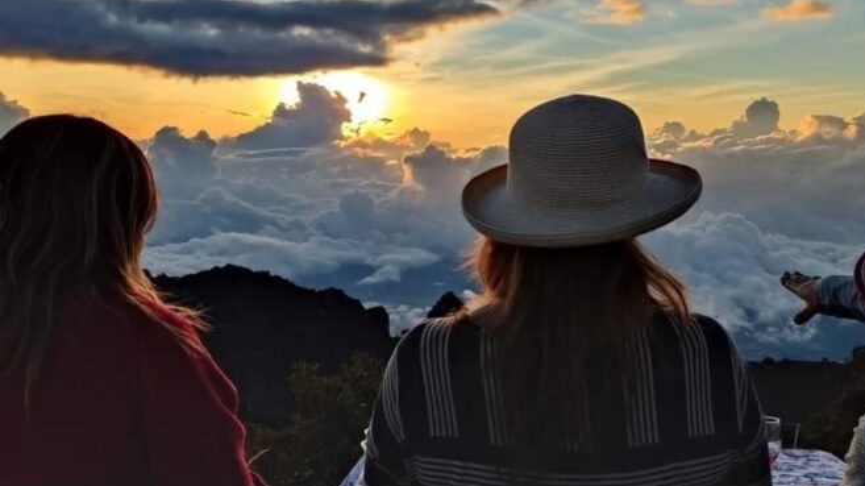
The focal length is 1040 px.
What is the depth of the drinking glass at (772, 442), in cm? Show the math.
Edges: (766, 416), (772, 467)
Real size: about 16.5 cm
Size in pixels = sqrt((772 - 766)^2 + (467 - 416)^2) = 51 px
Distance = focal length * real size / size in pixels = 1040 * 16.5 / 51 = 336.5 cm
